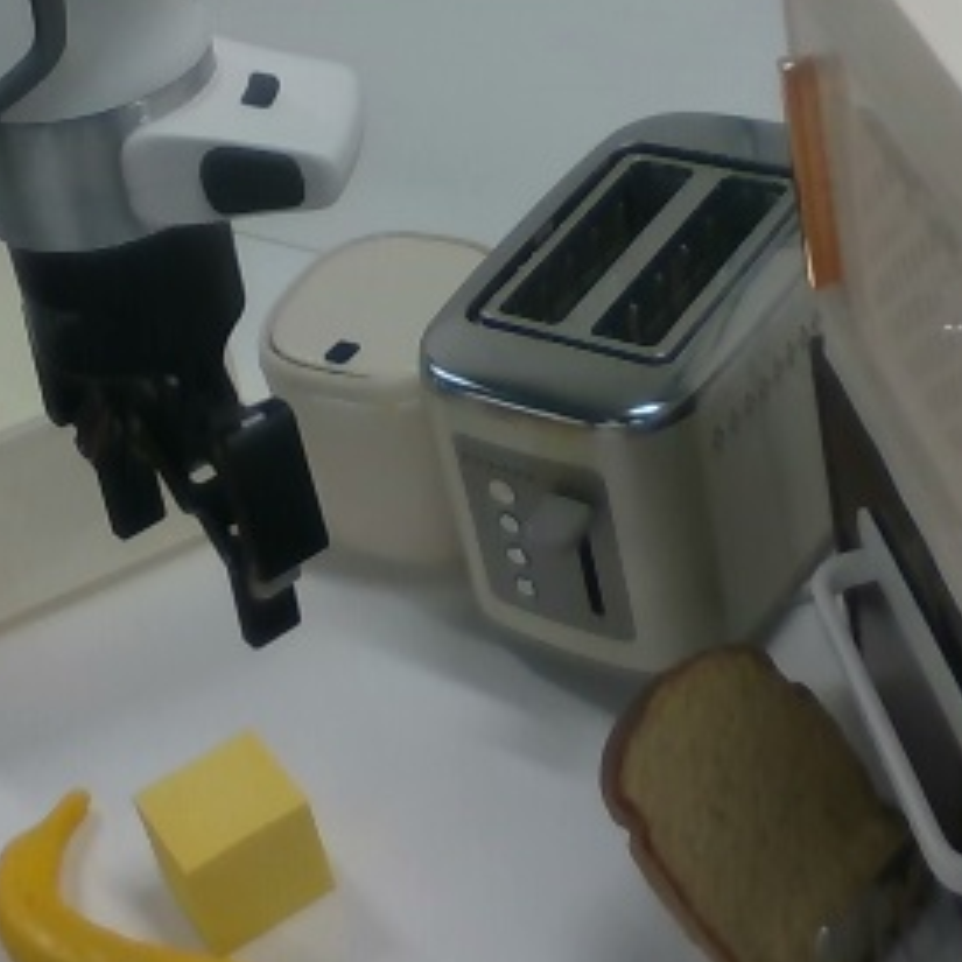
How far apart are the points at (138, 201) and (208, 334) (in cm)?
6.5
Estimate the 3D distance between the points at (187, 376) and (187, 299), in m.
0.03
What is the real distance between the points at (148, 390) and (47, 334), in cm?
4.2
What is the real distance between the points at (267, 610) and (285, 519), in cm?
3.3
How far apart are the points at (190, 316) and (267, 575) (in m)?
0.09
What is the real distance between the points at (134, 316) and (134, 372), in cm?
2.2
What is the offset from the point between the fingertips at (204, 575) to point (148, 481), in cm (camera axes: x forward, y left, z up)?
2.6, 2.3, 3.2
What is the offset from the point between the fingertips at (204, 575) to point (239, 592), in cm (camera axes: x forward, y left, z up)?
-5.3, -1.6, 0.2
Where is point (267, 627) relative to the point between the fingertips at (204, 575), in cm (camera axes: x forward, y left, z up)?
-4.9, -2.5, -1.1
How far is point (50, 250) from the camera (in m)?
0.70
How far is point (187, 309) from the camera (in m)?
0.70
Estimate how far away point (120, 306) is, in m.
0.69
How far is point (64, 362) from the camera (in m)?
0.71
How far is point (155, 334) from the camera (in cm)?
69.9
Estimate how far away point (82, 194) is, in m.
0.66
